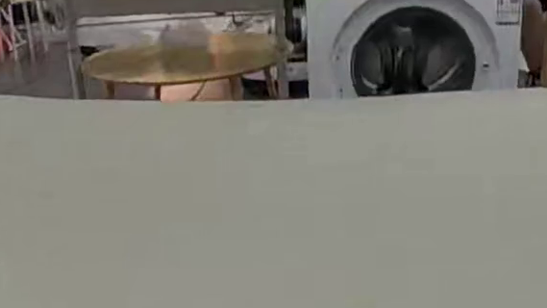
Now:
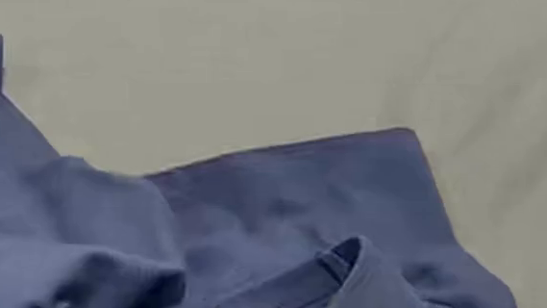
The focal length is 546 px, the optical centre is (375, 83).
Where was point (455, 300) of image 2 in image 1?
out of view
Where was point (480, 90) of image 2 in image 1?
out of view
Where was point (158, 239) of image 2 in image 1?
out of view
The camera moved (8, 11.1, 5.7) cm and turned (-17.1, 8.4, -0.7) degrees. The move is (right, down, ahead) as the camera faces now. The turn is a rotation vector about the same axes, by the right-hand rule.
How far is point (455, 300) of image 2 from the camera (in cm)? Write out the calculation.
Same point in image 1: out of view, so can't triangulate
Estimated depth ≈ 20.5 cm
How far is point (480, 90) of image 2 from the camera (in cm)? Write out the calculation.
Same point in image 1: out of view, so can't triangulate
Estimated depth ≈ 34.4 cm
